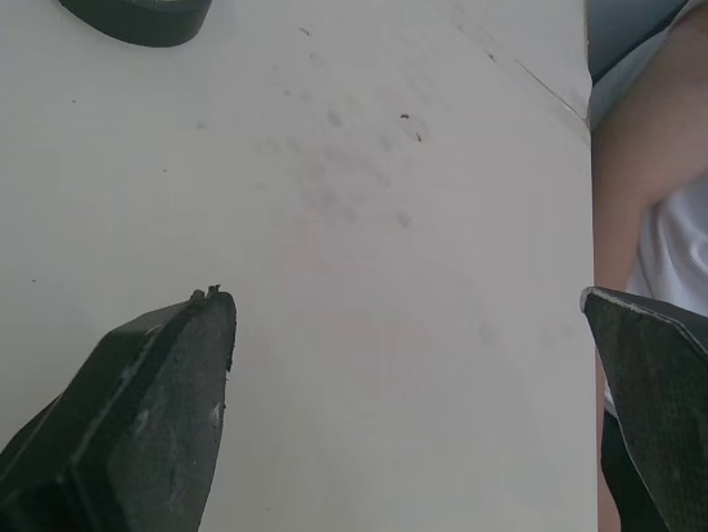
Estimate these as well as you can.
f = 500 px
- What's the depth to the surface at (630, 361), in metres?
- 0.082 m
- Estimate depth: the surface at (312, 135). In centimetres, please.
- 18.4 cm
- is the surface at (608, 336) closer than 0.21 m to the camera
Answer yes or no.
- Yes
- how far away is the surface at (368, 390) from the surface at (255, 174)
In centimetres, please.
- 7.7 cm
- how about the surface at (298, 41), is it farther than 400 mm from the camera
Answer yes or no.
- No
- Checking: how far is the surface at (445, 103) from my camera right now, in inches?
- 9.3 in
